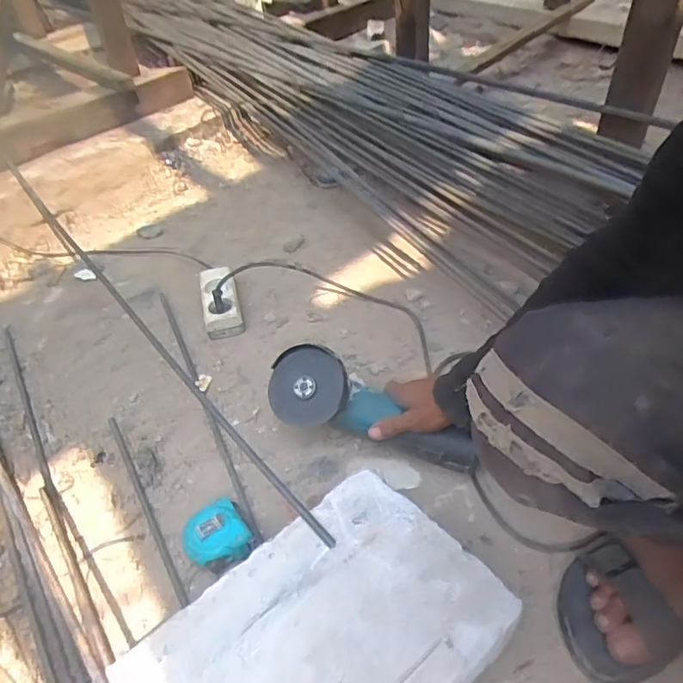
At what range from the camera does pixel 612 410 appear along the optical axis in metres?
0.262

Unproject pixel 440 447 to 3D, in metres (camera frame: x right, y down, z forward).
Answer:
(0.116, 0.124, 0.635)

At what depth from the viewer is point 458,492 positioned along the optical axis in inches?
25.57

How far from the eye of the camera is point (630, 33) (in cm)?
87.5

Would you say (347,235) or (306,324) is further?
(347,235)

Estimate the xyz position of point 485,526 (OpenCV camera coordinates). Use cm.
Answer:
(16.3, 20.9, 61.7)

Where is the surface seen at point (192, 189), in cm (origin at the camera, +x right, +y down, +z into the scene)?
(-33.4, -33.9, 121.8)

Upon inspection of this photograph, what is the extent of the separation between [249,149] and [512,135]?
2.089 feet

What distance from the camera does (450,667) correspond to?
434 millimetres

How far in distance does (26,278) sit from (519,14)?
1.644 metres

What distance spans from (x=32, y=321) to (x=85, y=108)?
607 mm

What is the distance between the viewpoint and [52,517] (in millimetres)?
668

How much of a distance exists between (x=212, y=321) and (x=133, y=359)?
139 millimetres

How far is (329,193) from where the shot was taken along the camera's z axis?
1.171 m

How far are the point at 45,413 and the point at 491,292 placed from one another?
67.7 centimetres

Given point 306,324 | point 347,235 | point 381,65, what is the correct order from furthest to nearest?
point 381,65
point 347,235
point 306,324

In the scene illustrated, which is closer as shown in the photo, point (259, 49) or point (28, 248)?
point (28, 248)

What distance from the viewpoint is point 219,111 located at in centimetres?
139.0

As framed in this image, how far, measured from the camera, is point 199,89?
56.37 inches

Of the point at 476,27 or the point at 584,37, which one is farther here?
the point at 476,27

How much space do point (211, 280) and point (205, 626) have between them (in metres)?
0.573

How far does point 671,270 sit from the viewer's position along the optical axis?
355 mm

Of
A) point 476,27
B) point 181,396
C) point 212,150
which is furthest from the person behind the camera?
point 476,27
